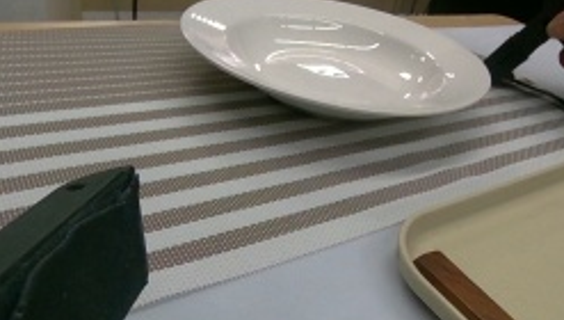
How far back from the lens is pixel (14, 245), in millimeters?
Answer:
66 millimeters
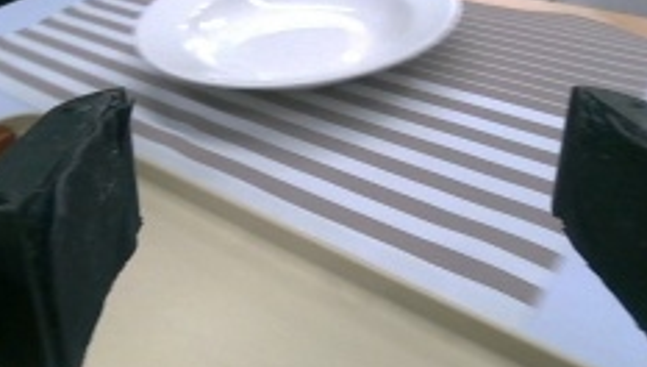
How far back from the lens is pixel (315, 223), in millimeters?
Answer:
283 millimeters
